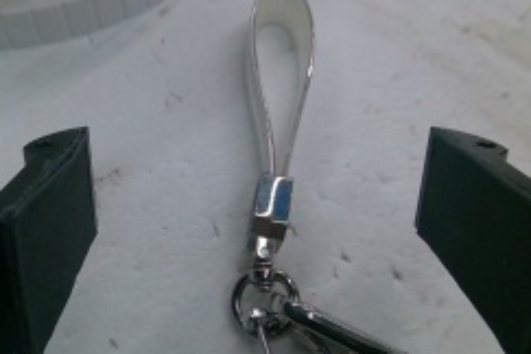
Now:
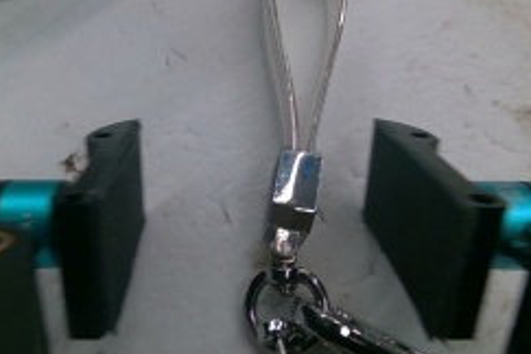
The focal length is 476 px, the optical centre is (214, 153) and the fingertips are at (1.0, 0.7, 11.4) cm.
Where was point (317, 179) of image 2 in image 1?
[290, 198]
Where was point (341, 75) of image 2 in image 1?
[311, 115]
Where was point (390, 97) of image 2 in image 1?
[350, 135]
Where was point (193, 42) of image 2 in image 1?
[188, 86]
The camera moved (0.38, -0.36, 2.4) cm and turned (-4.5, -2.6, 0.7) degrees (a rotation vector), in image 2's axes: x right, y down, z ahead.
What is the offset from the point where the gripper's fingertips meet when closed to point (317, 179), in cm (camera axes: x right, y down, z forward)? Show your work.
Same point in image 1: (290, 198)
Lens distortion: small
With the camera's turn undone = (290, 198) rotated by (4.5, 2.6, -0.7) degrees = (312, 160)
Disparity in y = 160 - 179 = -19 px
Pixels from centre = 160 - 153 = 7 px
Depth = (focal length * move down - pixels from centre * move ahead) / disparity = (476 * (-0.36) - 7 * 2.4) / (-19) = (-171.36 - 16.8) / (-19) = -188.16 / (-19) = 9.9 cm
Right of the camera = (x - centre x) * depth / focal length = (317 - 214) * 9.9 / 476 = 2.1 cm
Down from the camera = (y - centre y) * depth / focal length = (179 - 153) * 9.9 / 476 = 0.5 cm
From the fingertips = (right, down, depth) - fingertips = (2.1, 0.5, 9.9) - (1.0, 0.7, 11.4) = (1.1, -0.2, -1.5) cm
Between the fingers? yes
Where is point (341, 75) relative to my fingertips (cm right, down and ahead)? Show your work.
Same point in image 1: (311, 115)
Lens distortion: small
With the camera's turn undone = (311, 115) rotated by (4.5, 2.6, -0.7) degrees = (334, 75)
Disparity in x = 334 - 341 = -7 px, too small to triangulate
Depth by eye ~ 12.4 cm
Right of the camera = (x - centre x) * depth / focal length = (341 - 214) * 12.4 / 476 = 3.3 cm
Down from the camera = (y - centre y) * depth / focal length = (75 - 153) * 12.4 / 476 = -2.0 cm
From the fingertips = (right, down, depth) - fingertips = (3.3, -2.0, 12.4) - (1.0, 0.7, 11.4) = (2.3, -2.7, 1.0) cm
Between the fingers? no
